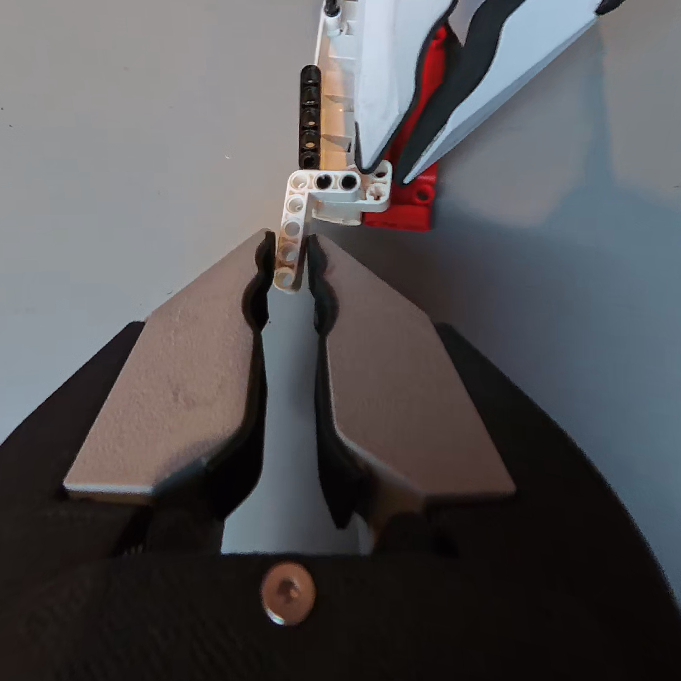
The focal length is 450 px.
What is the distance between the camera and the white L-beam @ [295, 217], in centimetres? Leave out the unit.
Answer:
13.6
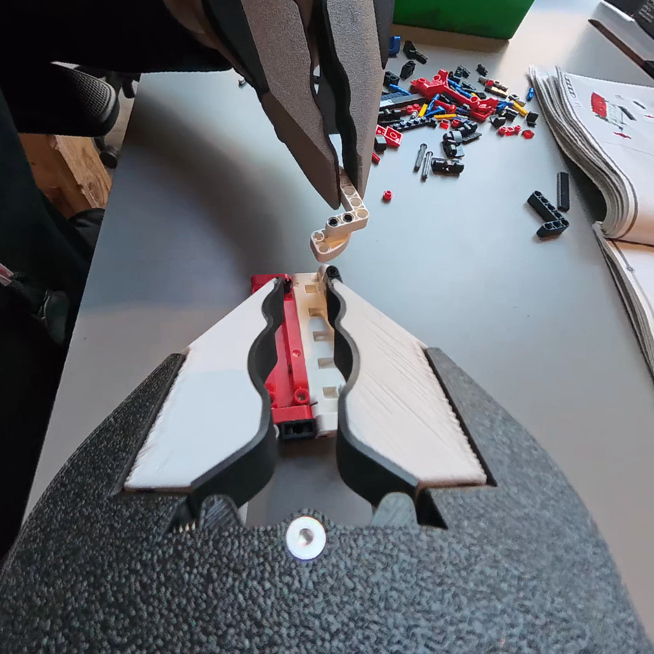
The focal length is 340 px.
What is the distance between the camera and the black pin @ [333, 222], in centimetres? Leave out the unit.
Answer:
17.4
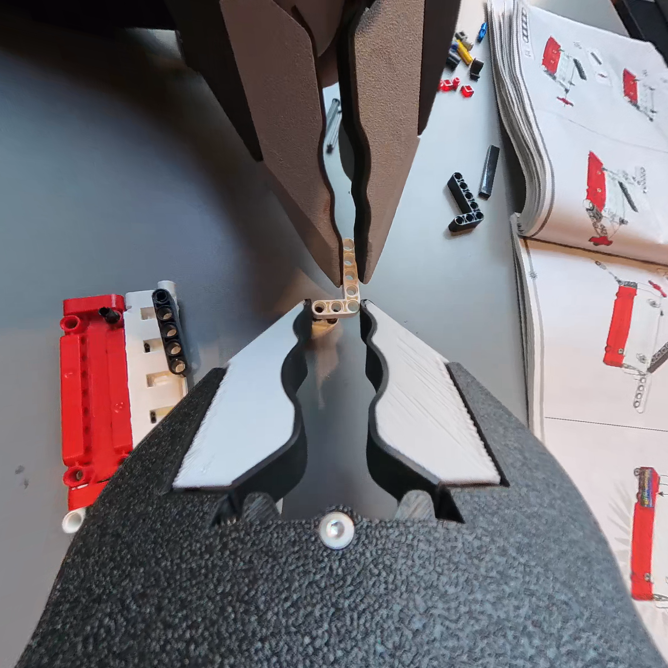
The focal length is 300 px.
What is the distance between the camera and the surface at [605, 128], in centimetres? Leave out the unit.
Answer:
23.1
